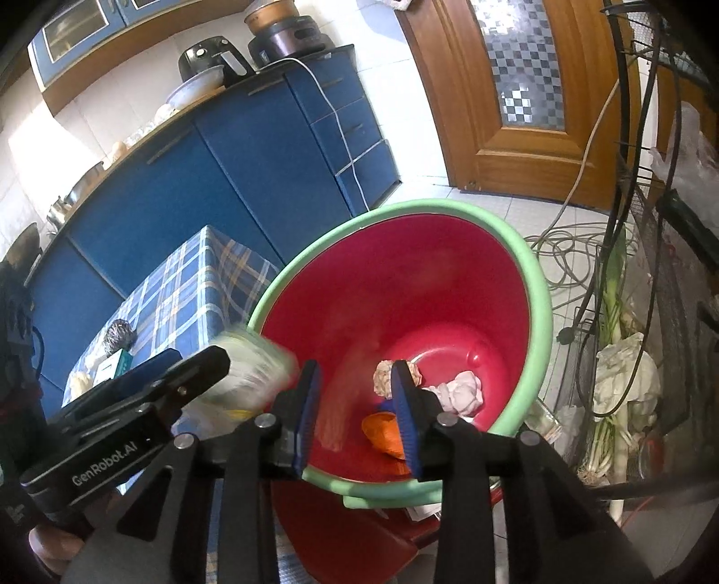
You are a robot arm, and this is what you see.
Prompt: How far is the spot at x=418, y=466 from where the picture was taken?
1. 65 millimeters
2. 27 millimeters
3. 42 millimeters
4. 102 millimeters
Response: 1

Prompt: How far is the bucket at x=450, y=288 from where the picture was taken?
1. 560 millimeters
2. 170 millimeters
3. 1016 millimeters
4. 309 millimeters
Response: 4

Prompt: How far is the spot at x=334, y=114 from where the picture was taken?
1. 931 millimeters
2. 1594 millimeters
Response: 1

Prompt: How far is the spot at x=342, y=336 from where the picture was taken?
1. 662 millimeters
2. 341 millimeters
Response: 2

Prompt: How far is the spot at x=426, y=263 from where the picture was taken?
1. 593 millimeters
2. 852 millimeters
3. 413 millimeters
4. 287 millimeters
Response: 4

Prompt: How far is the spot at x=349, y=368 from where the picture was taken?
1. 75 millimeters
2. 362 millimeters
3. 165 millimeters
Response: 2

